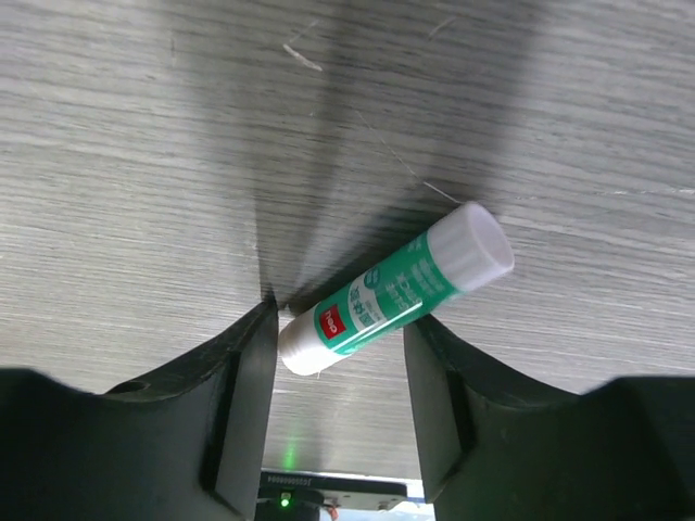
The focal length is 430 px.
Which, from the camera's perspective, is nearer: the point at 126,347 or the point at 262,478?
the point at 126,347

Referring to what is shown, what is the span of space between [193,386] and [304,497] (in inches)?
12.32

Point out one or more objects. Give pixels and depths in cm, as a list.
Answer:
- green-and-white glue stick (396, 287): 11.6 cm

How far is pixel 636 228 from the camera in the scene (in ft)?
0.377

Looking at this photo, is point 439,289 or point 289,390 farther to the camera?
point 289,390

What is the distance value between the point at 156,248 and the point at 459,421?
9.9cm

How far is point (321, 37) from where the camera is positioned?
0.259 feet

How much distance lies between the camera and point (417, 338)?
0.117 metres

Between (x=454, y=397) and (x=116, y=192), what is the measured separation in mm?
96

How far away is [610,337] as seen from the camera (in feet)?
0.524

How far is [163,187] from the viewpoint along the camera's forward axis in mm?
108

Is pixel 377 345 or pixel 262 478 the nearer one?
pixel 377 345

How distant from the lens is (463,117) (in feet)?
0.298

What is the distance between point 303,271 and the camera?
134 mm

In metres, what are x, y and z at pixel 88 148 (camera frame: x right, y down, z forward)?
(-0.062, -0.026, 0.100)

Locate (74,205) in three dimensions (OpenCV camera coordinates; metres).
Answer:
(-0.075, -0.015, 0.114)

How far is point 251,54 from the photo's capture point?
8.2 cm

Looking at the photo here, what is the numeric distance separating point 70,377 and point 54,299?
2.90 inches
